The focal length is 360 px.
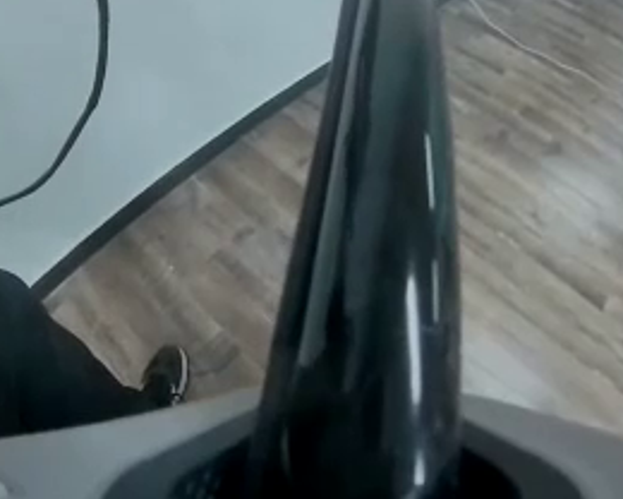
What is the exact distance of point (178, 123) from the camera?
1028 mm

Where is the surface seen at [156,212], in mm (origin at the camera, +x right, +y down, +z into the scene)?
(-508, -113, 1153)

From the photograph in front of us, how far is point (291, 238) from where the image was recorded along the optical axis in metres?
1.11

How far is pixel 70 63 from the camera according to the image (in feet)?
2.27

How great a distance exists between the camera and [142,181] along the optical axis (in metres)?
1.07

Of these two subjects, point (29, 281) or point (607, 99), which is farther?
point (607, 99)

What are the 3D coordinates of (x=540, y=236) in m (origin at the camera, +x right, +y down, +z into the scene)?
(0.761, -0.028, 1.070)

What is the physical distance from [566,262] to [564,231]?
119 millimetres

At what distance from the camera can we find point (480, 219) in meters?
1.11

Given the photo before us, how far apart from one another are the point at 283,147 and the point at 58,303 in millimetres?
896

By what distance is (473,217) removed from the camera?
3.639ft

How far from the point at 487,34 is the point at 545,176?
897 millimetres

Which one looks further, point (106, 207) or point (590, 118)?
point (590, 118)

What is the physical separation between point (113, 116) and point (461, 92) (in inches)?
50.47

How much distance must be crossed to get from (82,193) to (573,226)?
156.6 cm

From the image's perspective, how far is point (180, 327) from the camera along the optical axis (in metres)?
1.01

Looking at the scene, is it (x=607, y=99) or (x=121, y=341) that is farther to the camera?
(x=607, y=99)

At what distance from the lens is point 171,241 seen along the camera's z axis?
111.3cm

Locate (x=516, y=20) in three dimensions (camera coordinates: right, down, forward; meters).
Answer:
(1.119, -1.253, 1.559)

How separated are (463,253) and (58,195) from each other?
118.0 cm

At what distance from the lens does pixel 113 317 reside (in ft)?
3.35
